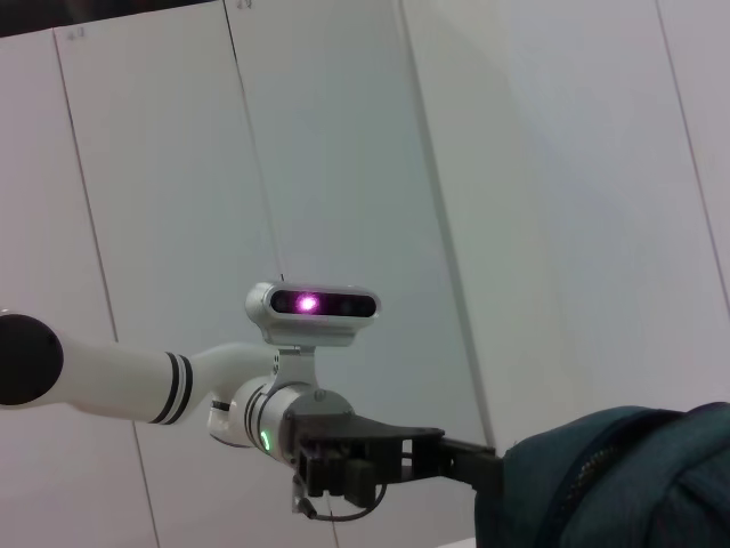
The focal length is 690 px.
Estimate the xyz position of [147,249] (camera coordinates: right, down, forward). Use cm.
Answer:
(-48.6, -6.1, 150.0)

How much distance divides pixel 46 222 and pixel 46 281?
5.01 inches

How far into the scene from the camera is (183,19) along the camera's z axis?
1.528 m

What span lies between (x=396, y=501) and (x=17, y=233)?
0.992m

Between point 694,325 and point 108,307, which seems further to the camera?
point 108,307

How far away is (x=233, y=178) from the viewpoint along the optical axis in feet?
4.966

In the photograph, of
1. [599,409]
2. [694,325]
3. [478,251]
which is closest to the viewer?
[694,325]

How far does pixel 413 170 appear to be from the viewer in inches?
60.03

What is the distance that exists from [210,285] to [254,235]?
145mm

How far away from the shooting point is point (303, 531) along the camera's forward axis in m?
1.485

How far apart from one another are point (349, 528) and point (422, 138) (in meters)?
0.860

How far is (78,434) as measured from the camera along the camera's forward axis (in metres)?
1.478

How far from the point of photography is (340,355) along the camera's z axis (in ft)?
4.931

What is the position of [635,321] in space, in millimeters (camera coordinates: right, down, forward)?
(331, 55, 876)

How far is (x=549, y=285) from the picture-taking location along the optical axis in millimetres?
1088

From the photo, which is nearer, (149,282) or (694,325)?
(694,325)

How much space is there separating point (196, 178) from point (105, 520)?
2.466ft

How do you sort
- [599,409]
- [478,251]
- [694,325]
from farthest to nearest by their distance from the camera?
[478,251]
[599,409]
[694,325]

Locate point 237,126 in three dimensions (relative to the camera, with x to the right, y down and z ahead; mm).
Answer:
(-296, -332, 1519)

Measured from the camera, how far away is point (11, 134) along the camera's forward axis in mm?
1494

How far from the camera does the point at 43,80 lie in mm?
1505

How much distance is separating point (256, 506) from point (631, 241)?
1.005m

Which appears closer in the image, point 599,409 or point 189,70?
point 599,409
